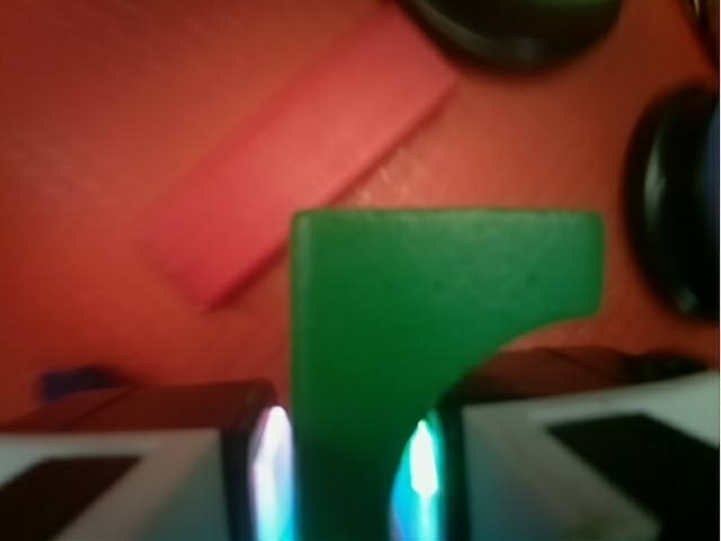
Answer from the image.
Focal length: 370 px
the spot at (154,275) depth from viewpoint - 11 centimeters
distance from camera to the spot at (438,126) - 11 centimeters
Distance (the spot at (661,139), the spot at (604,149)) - 2 centimeters
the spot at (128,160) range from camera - 11 centimeters
